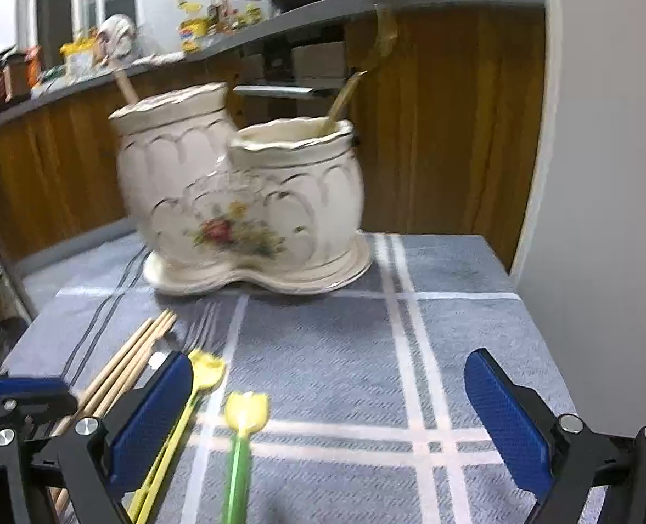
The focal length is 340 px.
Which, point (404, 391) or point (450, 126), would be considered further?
point (450, 126)

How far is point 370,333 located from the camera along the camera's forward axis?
221 millimetres

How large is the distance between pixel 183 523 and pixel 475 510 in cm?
13.8

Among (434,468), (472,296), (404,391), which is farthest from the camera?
(472,296)

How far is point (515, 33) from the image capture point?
27.2 cm

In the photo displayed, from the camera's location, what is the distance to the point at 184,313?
244mm

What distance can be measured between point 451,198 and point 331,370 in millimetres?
361

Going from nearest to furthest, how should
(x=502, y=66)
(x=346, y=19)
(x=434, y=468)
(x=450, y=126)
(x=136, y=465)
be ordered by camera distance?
1. (x=136, y=465)
2. (x=434, y=468)
3. (x=502, y=66)
4. (x=450, y=126)
5. (x=346, y=19)

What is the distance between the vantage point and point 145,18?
53.66 inches

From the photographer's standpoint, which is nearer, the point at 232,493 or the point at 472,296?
the point at 232,493

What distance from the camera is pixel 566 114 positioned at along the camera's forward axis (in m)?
0.189

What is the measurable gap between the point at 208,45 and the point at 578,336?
1758mm

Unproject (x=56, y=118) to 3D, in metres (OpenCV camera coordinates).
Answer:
(-1.144, -0.614, 1.010)

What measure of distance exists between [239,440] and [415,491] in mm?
92

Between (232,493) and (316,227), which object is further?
(316,227)

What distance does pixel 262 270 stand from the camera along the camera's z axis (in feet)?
0.786

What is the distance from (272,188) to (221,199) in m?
0.037

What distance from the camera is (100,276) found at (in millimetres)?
287

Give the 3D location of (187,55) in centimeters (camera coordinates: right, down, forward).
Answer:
(-59.4, -90.3, 119.1)

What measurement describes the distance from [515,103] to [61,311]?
0.529 m

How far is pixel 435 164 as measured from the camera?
1.541ft

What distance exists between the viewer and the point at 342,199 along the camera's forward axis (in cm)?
20.8

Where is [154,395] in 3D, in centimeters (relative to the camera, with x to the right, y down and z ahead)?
(-4.7, 3.8, 8.1)
